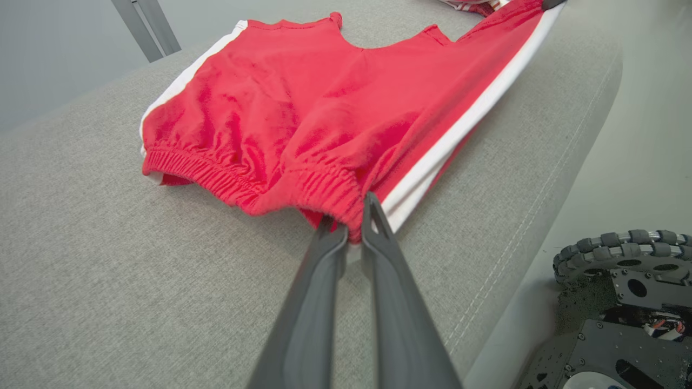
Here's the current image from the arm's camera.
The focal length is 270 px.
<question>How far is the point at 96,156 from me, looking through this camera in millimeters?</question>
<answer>225 millimeters.</answer>
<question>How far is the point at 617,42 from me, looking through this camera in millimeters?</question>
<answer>352 millimeters.</answer>
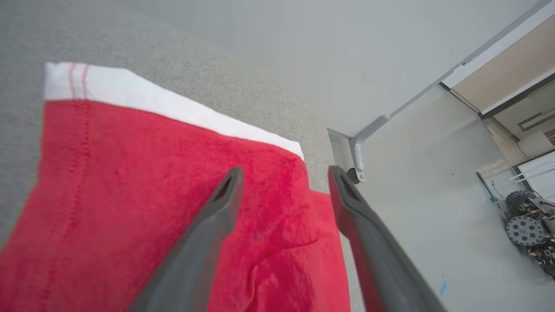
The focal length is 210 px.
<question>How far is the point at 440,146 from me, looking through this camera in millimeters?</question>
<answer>1700 millimeters.</answer>
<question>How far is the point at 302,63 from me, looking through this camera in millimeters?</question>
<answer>611 millimeters.</answer>
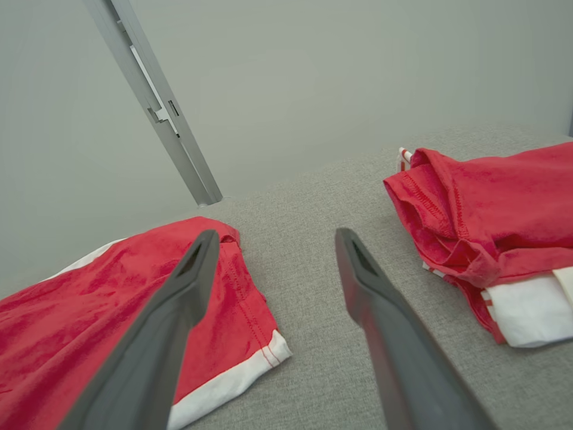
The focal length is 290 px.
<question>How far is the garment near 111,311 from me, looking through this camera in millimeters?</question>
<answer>222 millimeters.</answer>
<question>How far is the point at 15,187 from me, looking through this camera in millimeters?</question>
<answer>690 millimeters.</answer>
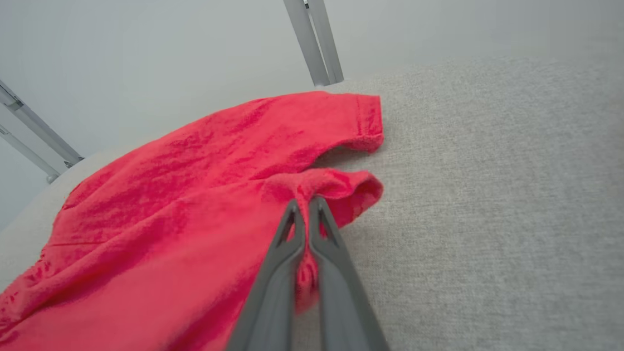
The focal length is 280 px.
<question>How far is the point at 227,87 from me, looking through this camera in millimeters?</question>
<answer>717 millimeters.</answer>
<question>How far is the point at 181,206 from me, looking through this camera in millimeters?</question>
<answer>191 millimeters.</answer>
